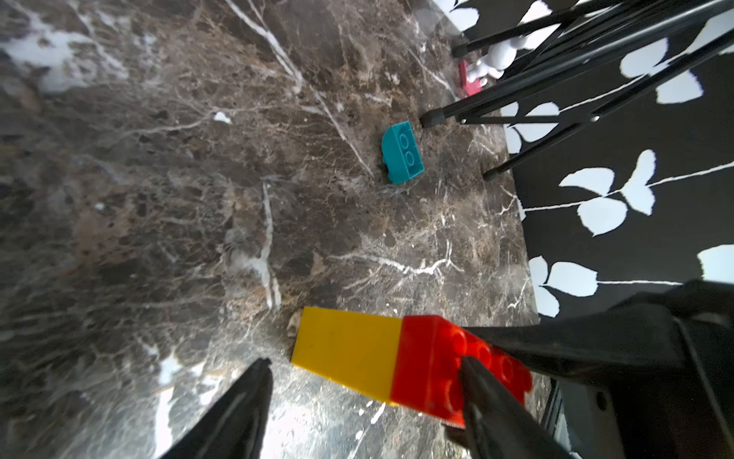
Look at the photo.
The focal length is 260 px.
* **TCP lateral offset to the tall yellow lego brick:** 8 mm to the left
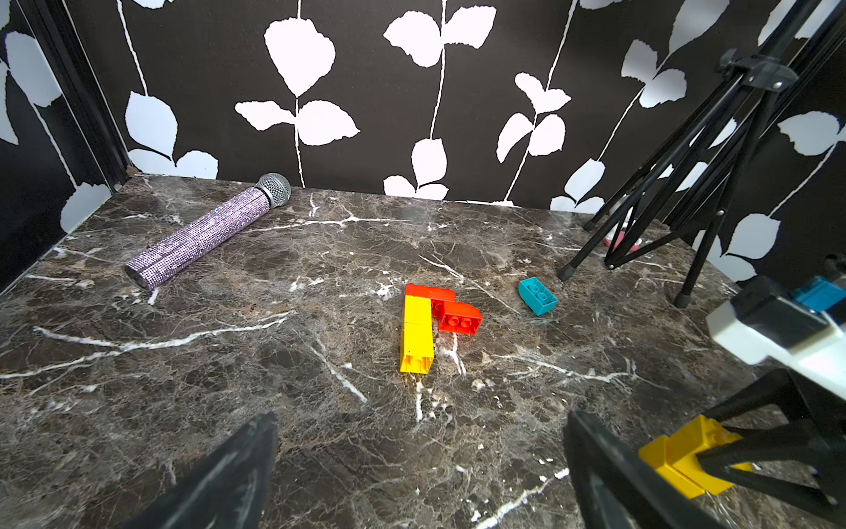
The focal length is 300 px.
* **TCP lateral offset to the microphone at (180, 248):** 274 mm to the left
